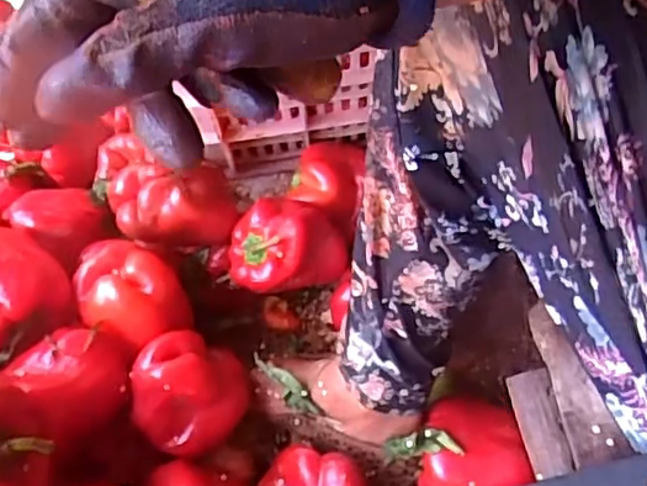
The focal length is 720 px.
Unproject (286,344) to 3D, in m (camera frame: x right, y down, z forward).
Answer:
(-0.033, 0.093, 0.683)

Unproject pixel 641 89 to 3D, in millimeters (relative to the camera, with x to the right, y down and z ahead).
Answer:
(163, -78, 357)

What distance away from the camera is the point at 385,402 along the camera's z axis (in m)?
0.59

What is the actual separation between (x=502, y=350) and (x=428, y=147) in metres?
0.35

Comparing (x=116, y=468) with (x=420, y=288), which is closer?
(x=420, y=288)

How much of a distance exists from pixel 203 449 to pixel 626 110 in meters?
0.43

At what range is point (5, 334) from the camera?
1.955ft

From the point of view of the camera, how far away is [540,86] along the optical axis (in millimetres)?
358

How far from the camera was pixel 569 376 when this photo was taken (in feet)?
1.58

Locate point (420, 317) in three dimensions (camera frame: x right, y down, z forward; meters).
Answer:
(0.071, 0.053, 0.524)

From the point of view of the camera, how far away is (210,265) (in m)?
0.69

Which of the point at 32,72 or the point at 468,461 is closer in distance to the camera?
the point at 32,72

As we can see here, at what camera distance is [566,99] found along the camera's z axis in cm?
35.8

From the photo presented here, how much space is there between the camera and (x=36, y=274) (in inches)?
23.48

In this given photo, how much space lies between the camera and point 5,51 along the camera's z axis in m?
0.24

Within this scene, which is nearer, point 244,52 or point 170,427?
point 244,52

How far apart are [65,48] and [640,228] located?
0.28 metres

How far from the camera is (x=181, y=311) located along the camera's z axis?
2.053 ft

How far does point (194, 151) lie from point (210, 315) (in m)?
0.43

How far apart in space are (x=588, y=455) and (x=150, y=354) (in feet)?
1.07

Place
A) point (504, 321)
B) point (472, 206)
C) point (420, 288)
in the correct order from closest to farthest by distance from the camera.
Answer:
point (472, 206) → point (420, 288) → point (504, 321)

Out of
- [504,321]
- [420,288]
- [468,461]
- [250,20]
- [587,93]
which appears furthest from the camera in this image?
[504,321]

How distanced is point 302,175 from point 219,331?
0.544ft
